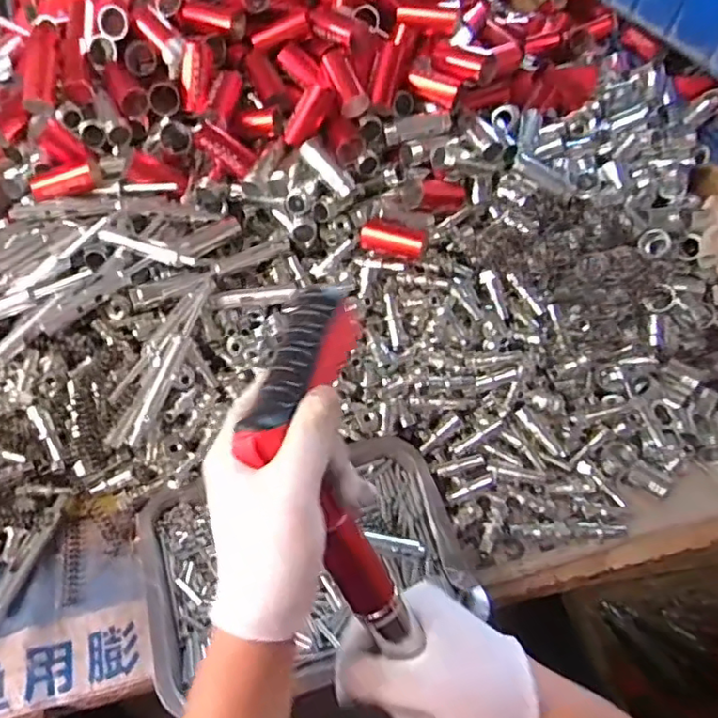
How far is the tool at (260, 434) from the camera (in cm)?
32.8
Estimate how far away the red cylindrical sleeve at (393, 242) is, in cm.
57.9
